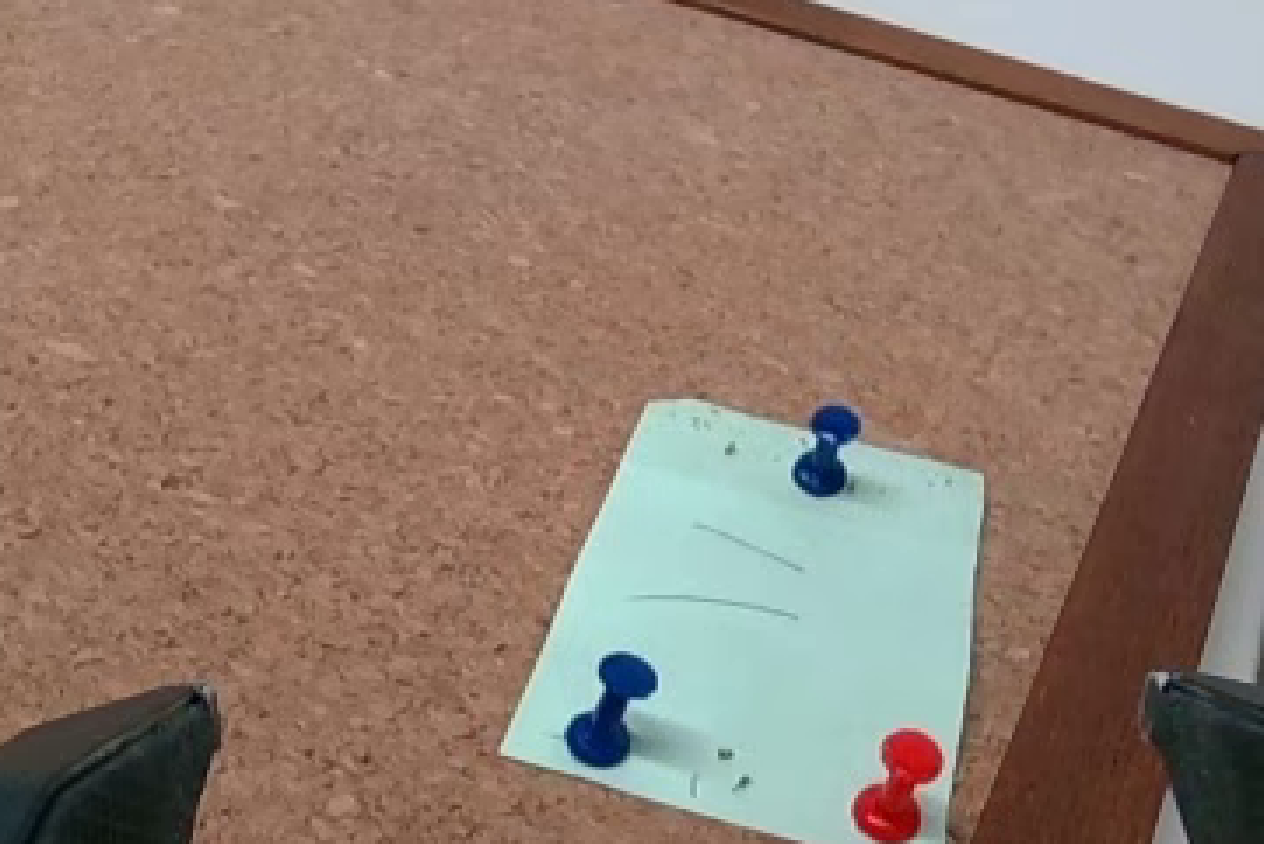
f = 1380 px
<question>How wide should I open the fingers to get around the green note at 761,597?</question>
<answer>5.0 centimetres wide.</answer>
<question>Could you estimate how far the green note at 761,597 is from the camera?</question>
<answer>Estimated at 17.4 centimetres.</answer>
